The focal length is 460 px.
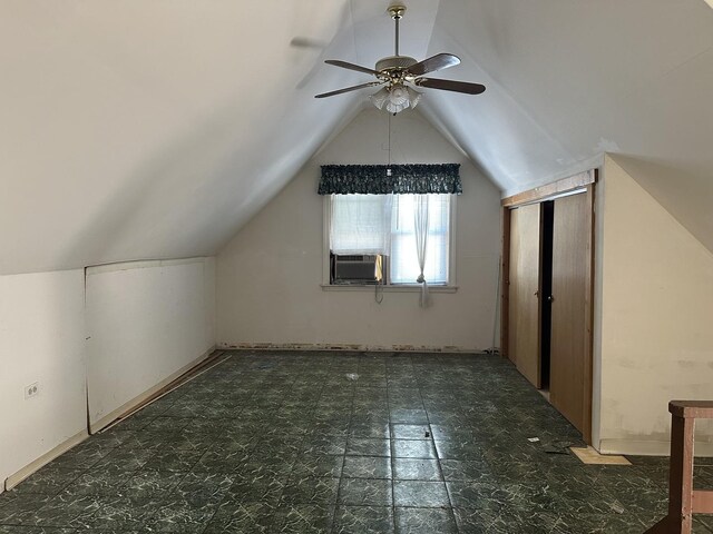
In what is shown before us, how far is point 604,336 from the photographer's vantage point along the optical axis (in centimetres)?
299

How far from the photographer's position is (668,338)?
2.97m

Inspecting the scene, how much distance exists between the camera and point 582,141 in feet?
10.00

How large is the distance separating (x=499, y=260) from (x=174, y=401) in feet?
12.9

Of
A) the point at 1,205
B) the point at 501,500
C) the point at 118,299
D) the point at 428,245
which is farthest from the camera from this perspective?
the point at 428,245

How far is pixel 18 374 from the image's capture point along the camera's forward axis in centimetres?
267

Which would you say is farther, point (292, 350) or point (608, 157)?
point (292, 350)

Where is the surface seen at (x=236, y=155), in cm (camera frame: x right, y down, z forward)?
(-95, -89, 362)

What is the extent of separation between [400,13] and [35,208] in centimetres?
244

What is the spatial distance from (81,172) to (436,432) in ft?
9.18

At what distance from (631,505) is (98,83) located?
323 cm

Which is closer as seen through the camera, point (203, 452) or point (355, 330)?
point (203, 452)

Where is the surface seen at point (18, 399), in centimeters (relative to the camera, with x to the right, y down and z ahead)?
(-196, 77, 266)

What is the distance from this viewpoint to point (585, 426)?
125 inches

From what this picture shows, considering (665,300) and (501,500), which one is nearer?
(501,500)

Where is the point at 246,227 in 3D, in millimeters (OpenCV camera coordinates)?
(-1399, -504, 5844)

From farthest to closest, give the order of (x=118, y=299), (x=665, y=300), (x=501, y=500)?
(x=118, y=299) → (x=665, y=300) → (x=501, y=500)

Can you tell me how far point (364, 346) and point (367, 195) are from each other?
191 cm

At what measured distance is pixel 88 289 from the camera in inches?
130

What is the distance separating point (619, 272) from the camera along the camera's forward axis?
298 cm

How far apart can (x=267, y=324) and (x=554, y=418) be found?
11.6 feet

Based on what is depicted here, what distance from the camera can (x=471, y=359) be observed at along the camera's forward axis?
5.38 metres

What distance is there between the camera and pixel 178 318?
479 cm
